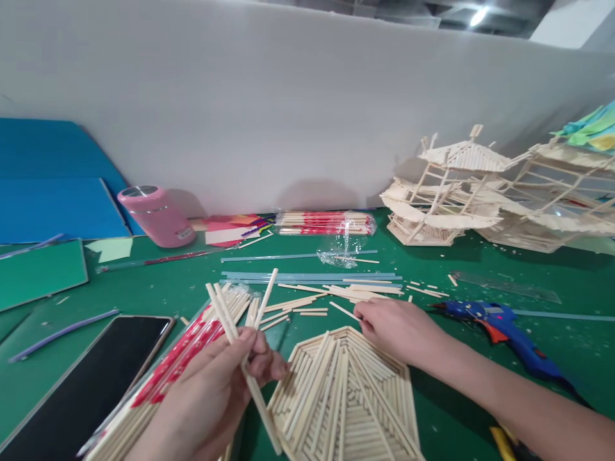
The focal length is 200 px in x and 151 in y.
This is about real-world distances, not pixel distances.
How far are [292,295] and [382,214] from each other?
37.4cm

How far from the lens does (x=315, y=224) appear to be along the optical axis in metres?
0.451

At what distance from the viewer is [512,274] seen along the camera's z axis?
37.5 cm

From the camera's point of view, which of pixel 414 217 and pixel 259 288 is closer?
pixel 259 288

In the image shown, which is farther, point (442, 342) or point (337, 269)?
point (337, 269)

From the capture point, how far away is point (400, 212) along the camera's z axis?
0.380 metres

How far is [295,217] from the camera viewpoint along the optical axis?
46.0 centimetres

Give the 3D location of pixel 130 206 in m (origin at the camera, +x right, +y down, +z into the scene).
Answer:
(-0.272, -0.049, 0.317)

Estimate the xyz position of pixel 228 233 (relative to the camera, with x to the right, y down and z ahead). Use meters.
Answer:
(-0.165, 0.008, 0.429)

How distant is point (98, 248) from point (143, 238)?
0.069m

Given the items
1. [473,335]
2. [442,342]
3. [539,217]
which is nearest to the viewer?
[442,342]

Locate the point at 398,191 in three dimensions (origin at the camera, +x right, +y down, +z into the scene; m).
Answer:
(0.205, -0.117, 0.444)

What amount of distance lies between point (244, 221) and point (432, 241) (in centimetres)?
42.4

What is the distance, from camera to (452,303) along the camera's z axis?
11.34 inches

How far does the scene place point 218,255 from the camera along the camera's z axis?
1.256 ft

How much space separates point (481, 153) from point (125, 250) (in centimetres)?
65.5

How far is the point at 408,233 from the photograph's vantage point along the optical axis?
1.360 feet

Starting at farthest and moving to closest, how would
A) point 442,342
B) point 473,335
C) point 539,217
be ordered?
point 539,217 → point 473,335 → point 442,342

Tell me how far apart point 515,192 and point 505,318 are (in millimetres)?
419

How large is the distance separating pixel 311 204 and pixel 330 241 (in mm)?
141

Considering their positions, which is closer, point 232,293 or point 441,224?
point 232,293

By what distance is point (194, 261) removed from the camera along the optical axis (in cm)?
37.2

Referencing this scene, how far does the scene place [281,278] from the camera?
13.58 inches
